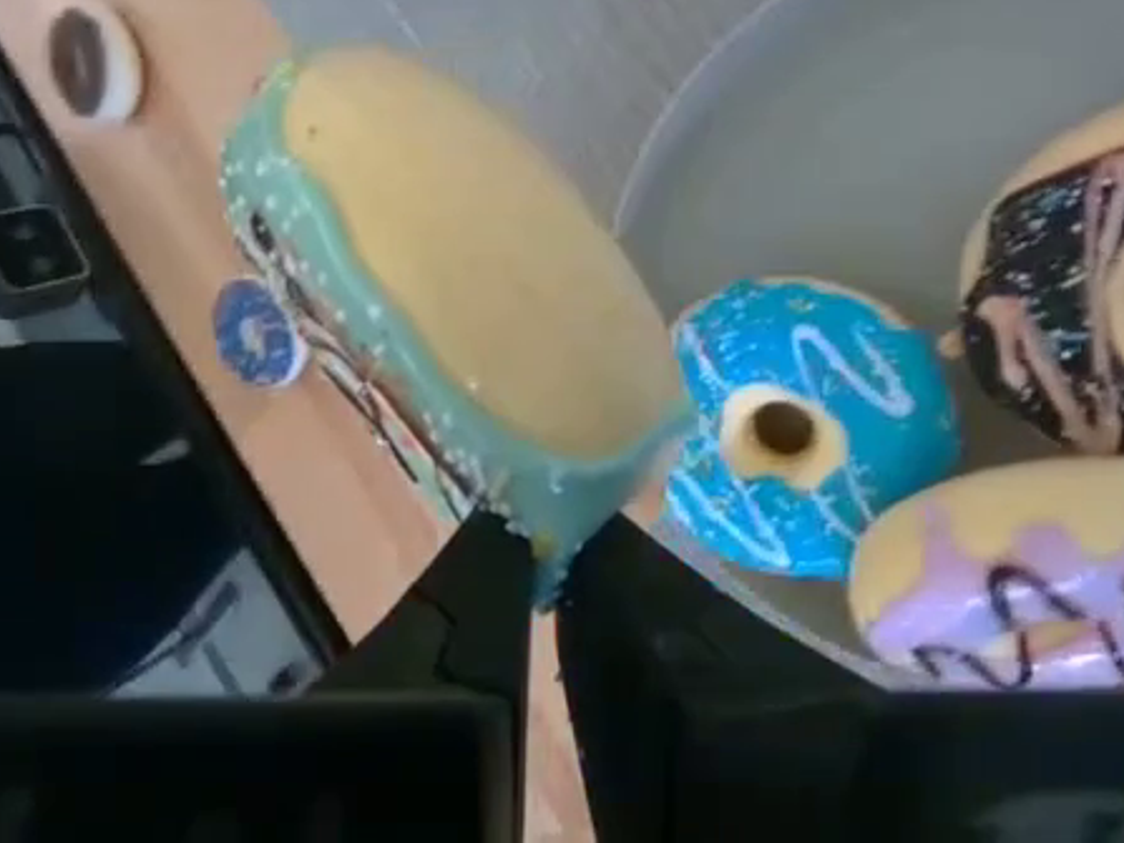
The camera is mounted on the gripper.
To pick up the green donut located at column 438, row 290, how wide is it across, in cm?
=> It's about 3cm across.
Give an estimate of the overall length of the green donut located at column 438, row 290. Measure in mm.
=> 65mm or so.
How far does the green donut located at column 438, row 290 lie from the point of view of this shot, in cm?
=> The depth is 9cm.
